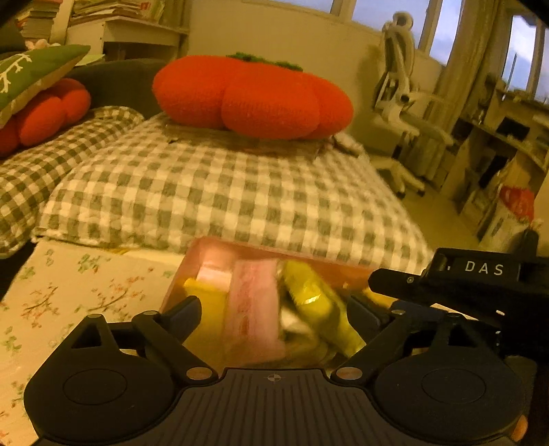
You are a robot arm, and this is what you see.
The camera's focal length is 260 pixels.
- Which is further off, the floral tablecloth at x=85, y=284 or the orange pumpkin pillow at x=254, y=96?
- the orange pumpkin pillow
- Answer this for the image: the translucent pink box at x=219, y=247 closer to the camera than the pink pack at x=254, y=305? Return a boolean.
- false
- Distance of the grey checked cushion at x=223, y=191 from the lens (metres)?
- about 0.279 metres
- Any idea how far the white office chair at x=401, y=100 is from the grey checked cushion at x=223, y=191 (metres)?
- about 1.304 metres
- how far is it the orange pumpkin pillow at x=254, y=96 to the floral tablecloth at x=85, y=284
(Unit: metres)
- about 0.300 metres
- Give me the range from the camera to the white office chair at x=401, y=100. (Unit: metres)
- about 1.110 metres
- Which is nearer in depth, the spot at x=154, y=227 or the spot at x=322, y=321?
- the spot at x=322, y=321
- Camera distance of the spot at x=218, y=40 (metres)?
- about 1.450 metres
